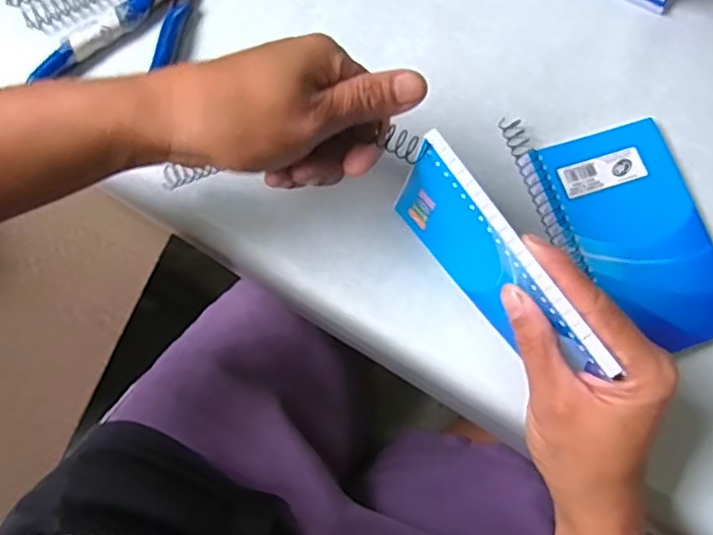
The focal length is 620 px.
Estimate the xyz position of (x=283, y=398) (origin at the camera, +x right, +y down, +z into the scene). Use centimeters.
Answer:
(-5.2, 9.4, 44.2)

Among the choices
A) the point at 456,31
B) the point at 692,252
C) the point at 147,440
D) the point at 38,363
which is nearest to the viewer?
the point at 692,252

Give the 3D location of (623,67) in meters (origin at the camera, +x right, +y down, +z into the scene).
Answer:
(0.163, -0.122, 0.380)

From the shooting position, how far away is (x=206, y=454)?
1.361 ft

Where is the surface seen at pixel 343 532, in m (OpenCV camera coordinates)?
(-0.009, 0.175, 0.407)

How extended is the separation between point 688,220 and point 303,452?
0.923 feet

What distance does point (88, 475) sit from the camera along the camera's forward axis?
39.9 centimetres

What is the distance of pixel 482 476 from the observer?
47.2 cm

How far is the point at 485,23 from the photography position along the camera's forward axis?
0.38 metres

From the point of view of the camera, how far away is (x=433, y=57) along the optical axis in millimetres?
379

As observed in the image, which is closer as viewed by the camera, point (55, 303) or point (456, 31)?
point (456, 31)

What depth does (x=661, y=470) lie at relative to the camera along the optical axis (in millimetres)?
330

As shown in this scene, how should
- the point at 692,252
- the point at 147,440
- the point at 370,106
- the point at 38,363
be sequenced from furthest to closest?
the point at 38,363 > the point at 147,440 > the point at 692,252 > the point at 370,106

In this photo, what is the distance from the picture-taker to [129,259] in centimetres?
54.5

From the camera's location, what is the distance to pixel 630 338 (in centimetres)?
26.0

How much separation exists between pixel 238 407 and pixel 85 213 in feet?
0.73

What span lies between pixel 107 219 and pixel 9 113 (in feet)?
0.98

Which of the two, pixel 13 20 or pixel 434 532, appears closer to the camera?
pixel 13 20

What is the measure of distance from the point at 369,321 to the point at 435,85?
0.15 metres

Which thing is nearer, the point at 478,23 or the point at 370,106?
the point at 370,106

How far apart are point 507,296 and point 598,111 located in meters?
0.16

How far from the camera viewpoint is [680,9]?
393 mm

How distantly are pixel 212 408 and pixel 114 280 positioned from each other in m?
0.18
